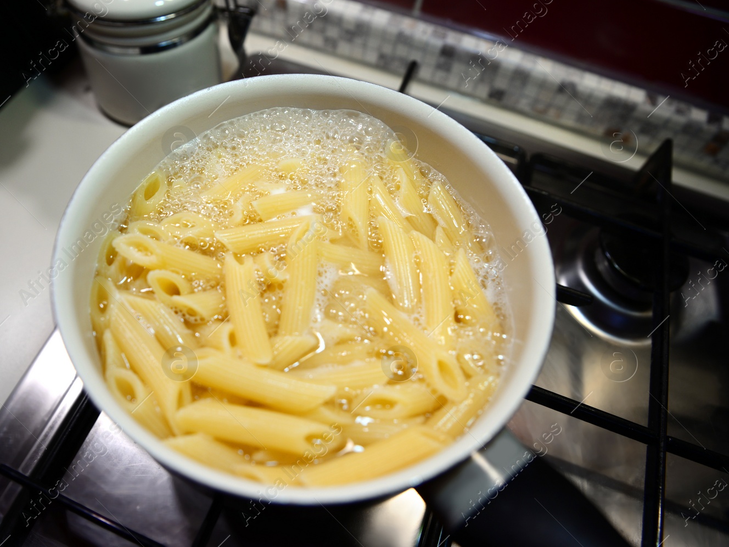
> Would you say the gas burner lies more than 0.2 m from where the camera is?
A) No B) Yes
B
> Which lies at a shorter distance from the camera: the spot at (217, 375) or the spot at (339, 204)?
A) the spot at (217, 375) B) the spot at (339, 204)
A
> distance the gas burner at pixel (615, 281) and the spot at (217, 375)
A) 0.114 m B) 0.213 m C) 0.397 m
B
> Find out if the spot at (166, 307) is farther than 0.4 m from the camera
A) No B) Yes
A
